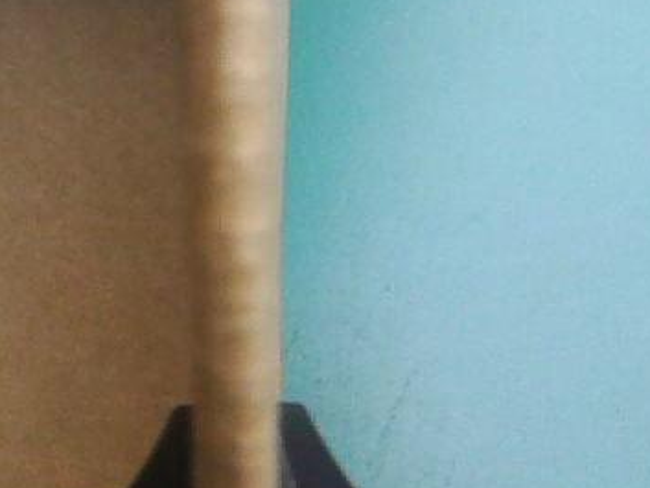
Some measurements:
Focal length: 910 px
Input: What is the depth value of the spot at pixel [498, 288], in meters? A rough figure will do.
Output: about 0.37 meters
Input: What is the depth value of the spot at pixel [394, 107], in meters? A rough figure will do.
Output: about 0.40 meters
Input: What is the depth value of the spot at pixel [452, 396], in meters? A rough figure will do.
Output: about 0.35 meters
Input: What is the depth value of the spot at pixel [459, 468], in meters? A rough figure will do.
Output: about 0.34 meters
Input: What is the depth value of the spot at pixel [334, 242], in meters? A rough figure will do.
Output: about 0.38 meters
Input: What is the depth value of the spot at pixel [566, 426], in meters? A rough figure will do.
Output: about 0.34 meters
